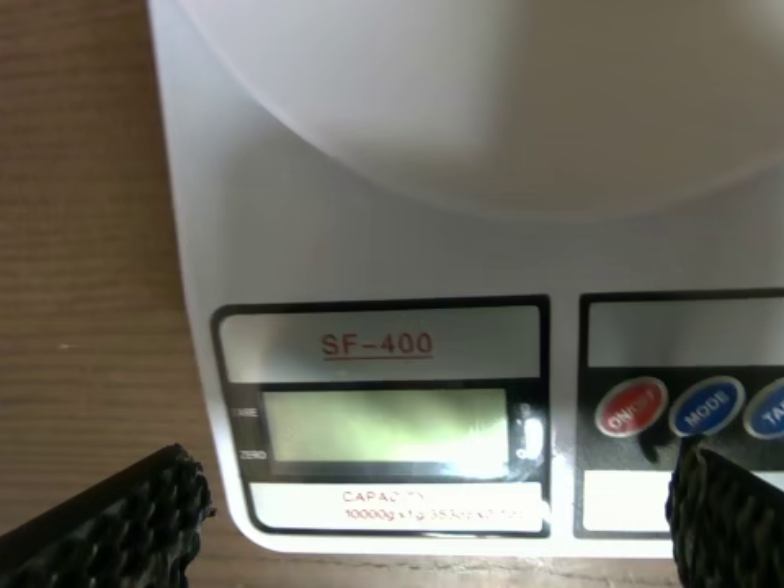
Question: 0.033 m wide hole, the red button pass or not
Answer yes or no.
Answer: yes

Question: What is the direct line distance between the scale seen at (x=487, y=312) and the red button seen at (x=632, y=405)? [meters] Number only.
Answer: 0.035

